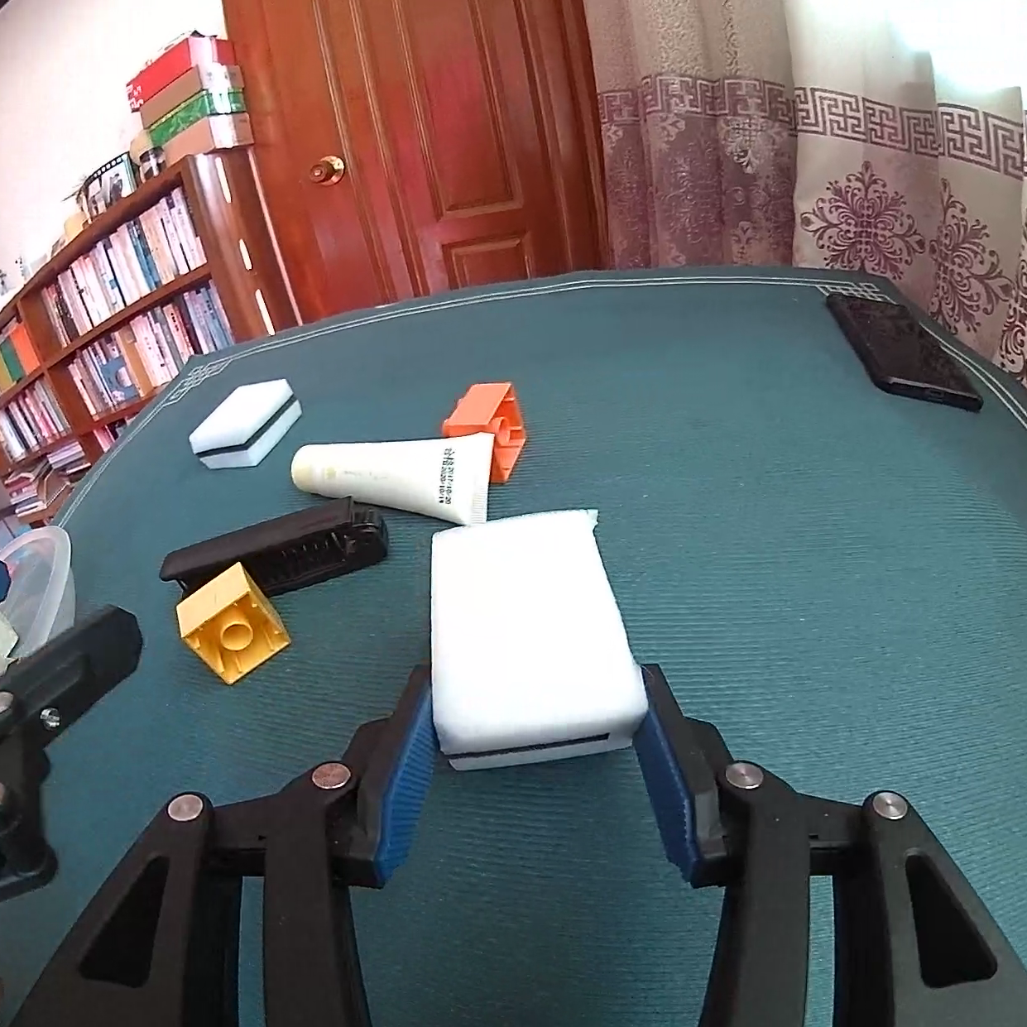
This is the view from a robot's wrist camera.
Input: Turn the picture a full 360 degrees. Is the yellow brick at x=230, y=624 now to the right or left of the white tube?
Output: left
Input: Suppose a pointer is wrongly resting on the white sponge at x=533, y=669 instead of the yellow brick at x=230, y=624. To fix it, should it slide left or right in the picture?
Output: left
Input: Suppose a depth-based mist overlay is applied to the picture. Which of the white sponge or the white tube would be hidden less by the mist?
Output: the white sponge
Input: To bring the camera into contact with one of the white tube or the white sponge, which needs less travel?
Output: the white sponge
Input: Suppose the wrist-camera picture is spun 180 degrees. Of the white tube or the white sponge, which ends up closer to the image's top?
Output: the white sponge
